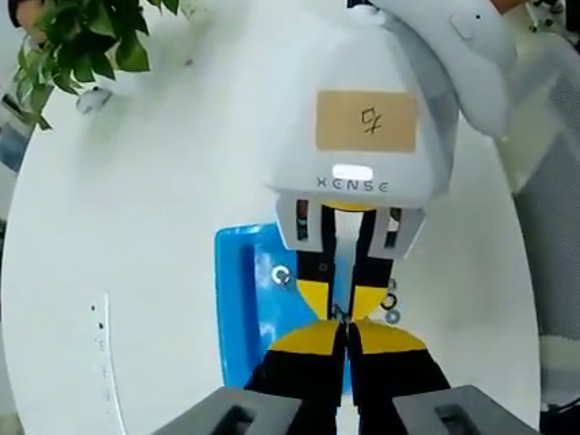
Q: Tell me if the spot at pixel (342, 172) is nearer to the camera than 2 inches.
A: no
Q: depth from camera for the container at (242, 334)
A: Maybe 11.6 inches.
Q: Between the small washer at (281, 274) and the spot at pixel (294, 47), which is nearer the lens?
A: The spot at pixel (294, 47) is closer to the camera.
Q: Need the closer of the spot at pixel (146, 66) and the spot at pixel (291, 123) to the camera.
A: That would be the spot at pixel (291, 123).
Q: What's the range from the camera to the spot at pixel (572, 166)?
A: Roughly 8.4 inches.
